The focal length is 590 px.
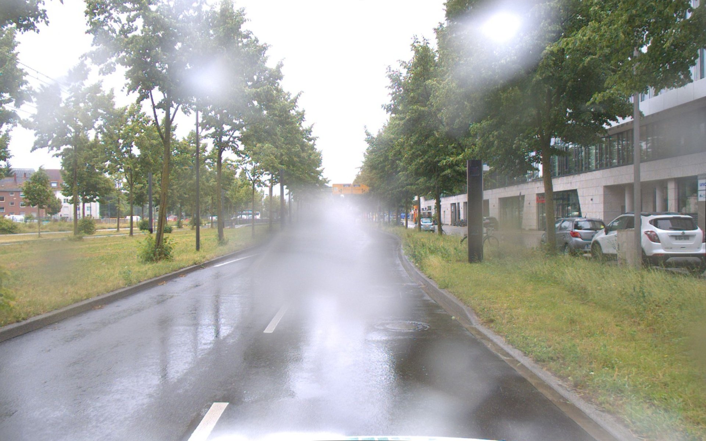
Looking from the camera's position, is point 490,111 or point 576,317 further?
point 490,111

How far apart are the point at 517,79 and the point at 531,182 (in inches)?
1785

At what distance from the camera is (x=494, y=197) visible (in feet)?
245

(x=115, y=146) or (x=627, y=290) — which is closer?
(x=627, y=290)

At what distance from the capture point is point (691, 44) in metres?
7.64

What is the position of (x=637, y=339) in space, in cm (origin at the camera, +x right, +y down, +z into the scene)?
(321, 135, 684)

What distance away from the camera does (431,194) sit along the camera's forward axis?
1490 inches

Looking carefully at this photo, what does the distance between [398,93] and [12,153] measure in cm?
3499

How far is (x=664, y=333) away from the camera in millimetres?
7005

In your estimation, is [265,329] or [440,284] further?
[440,284]

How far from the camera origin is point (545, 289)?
10.6m

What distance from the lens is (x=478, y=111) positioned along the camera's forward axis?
642 inches

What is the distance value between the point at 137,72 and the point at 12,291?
329 inches

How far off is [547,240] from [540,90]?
455 centimetres

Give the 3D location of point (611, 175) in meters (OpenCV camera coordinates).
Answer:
(18.10, -2.83, 42.50)

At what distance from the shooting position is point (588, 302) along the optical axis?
933 cm

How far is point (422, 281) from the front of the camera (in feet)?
49.8

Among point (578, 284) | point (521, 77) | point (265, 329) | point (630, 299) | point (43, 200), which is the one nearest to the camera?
point (265, 329)

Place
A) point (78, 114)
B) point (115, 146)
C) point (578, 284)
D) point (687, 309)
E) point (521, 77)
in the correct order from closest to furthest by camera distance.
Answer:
point (687, 309)
point (578, 284)
point (521, 77)
point (78, 114)
point (115, 146)

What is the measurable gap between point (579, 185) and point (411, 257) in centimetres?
3216

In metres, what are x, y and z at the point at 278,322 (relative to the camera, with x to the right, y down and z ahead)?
(-1.16, 1.44, 8.53)

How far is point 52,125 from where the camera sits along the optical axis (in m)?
35.3

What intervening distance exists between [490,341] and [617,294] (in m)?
2.28
